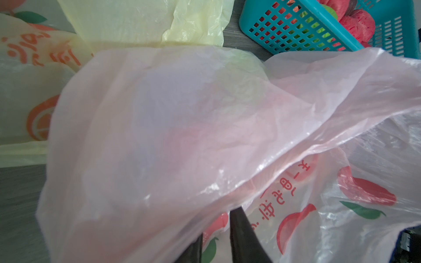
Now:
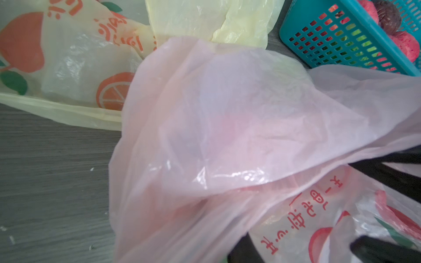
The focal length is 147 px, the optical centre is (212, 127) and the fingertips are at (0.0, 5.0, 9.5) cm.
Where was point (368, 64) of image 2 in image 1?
[325, 49]
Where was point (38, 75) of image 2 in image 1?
out of view
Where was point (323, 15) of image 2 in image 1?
[276, 4]
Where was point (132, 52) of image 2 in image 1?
[66, 69]
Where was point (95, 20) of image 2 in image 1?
[4, 39]
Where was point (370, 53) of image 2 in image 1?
[326, 39]
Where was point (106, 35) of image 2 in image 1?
[20, 56]
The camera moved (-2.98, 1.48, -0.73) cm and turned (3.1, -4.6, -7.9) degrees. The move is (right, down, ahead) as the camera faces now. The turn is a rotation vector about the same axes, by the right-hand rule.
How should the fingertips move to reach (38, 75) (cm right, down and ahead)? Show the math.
In image 1: out of view, so can't triangulate
Depth ≈ 12.0 cm
Right of the camera ≈ -14.3 cm
Down from the camera ≈ -4.0 cm
Offset = (right, down, depth) - fingertips = (-14.3, -4.0, 12.0) - (0.0, 5.0, 9.5) = (-14.3, -9.0, 2.5) cm
Between the fingers? no
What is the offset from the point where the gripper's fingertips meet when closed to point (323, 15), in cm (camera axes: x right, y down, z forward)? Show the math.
In image 1: (276, 4)
Lens distortion: small, but non-square pixels can throw off triangulation
Depth ≈ 18.8 cm
Right of the camera ≈ 14.2 cm
Down from the camera ≈ -13.4 cm
Offset = (right, down, depth) - fingertips = (14.2, -13.4, 18.8) - (0.0, 5.0, 9.5) = (14.2, -18.4, 9.3) cm
Between the fingers? no
